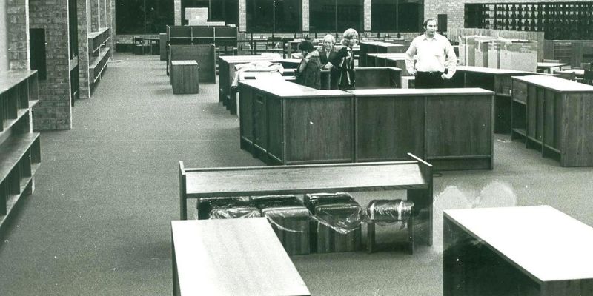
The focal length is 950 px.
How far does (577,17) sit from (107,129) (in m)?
14.1

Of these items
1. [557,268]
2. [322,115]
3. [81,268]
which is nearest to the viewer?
[557,268]

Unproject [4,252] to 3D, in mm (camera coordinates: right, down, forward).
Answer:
(-2139, 769, 6938)

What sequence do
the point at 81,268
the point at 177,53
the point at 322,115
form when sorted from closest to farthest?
the point at 81,268, the point at 322,115, the point at 177,53

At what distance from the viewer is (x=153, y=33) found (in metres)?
35.4

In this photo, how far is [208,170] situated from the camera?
23.0ft

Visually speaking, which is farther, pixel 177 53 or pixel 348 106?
pixel 177 53

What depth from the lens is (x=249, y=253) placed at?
169 inches

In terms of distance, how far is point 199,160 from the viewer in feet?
36.1

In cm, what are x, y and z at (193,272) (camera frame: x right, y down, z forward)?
(-44, 53, 401)

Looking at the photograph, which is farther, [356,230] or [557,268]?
[356,230]

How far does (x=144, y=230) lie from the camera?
7.60 metres

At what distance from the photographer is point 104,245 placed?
7164mm

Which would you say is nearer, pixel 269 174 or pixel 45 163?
pixel 269 174

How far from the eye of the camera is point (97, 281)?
621cm

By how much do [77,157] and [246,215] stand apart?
5135mm

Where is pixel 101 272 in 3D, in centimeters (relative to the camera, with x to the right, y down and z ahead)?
(-132, 85, 642)

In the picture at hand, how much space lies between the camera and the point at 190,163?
10.8 metres

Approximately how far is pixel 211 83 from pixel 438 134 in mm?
12970

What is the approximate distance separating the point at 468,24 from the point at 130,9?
1342 cm

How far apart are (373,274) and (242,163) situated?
4.64 m

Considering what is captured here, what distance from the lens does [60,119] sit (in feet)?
45.6

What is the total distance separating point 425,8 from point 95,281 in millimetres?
30933
